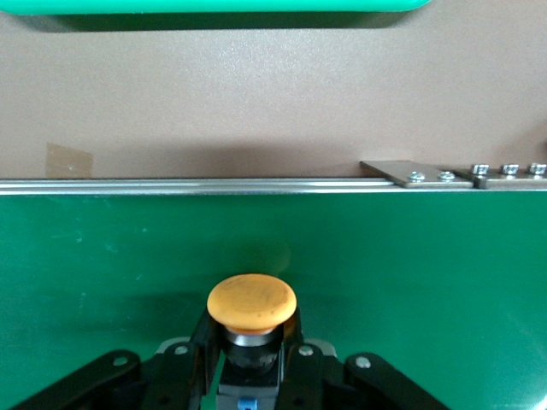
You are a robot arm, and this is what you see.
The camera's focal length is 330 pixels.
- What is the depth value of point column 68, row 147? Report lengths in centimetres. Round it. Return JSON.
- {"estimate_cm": 21}
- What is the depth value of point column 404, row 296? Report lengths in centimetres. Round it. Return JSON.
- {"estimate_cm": 17}
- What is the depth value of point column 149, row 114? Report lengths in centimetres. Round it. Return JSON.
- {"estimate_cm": 21}
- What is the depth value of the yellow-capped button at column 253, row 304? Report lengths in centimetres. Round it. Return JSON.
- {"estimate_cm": 14}
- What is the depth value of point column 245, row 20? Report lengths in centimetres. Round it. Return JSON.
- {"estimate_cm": 19}
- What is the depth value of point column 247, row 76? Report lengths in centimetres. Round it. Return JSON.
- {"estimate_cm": 20}
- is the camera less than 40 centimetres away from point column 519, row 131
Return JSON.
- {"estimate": true}
